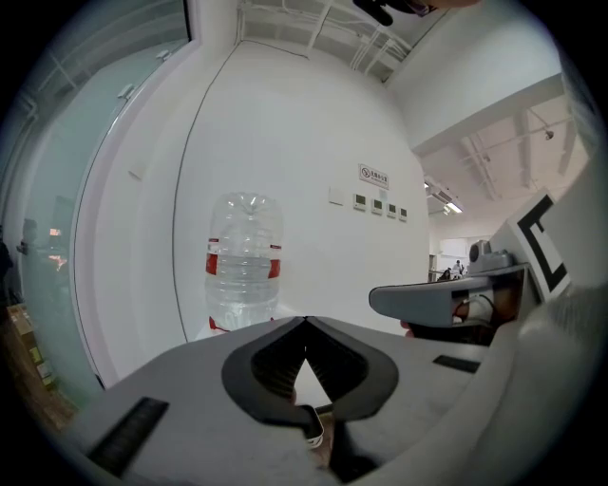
- depth gap the spot at pixel (313, 254) vs the spot at pixel (202, 335): 330 millimeters
- spatial distance the spot at pixel (380, 253) to the spot at pixel (202, 335): 965 millimeters
- dist the spot at pixel (368, 256) to the spot at pixel (261, 228): 647 millimeters
- the spot at pixel (261, 228) distance from lens: 409 millimeters
- depth of the spot at pixel (334, 252): 733 millimeters
